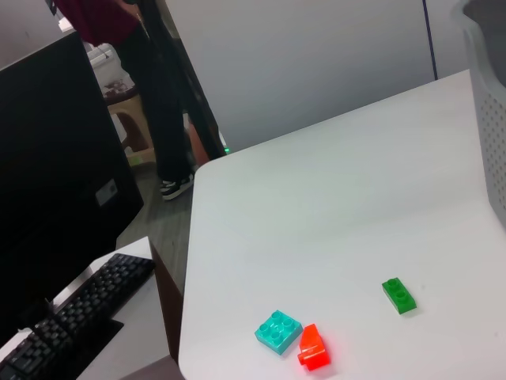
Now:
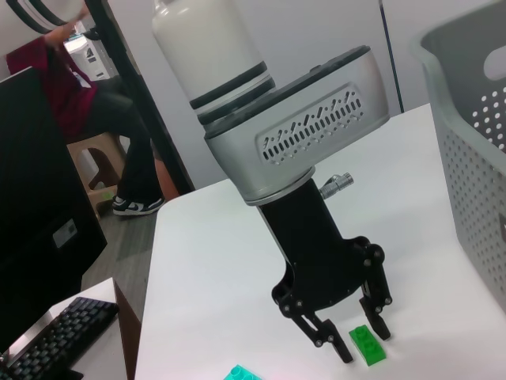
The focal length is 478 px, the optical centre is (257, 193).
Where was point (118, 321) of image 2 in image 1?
[154, 276]
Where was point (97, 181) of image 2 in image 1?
[125, 146]
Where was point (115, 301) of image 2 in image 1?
[151, 258]
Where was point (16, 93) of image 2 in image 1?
[62, 56]
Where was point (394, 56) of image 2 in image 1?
[430, 23]
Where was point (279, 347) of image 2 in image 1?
[315, 296]
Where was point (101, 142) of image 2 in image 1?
[130, 107]
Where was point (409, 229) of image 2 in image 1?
[440, 192]
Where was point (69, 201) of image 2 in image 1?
[109, 162]
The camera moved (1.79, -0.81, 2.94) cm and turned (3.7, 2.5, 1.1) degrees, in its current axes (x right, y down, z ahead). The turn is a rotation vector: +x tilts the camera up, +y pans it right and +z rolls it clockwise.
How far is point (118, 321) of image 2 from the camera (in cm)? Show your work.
Same point in image 1: (154, 276)
Lens distortion: small
Corrected for the turn = (154, 276) rotated by (-3.7, -2.5, -1.1) degrees = (132, 311)
Parallax in x = 132 - 118 = 14 px
Pixels from centre = 132 - 257 = -125 px
Depth = (focal length * move right - pixels from centre * move ahead) / parallax = (478 * 1.79 - (-125) * 2.94) / 14 = (855.62 - (-367.5)) / 14 = 1223.12 / 14 = 87.4 cm
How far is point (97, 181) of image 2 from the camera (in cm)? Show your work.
Same point in image 1: (125, 146)
Lens distortion: small
Corrected for the turn = (125, 146) rotated by (-3.7, -2.5, -1.1) degrees = (102, 179)
Parallax in x = 102 - 97 = 5 px, too small to triangulate
Depth: about 266.1 cm
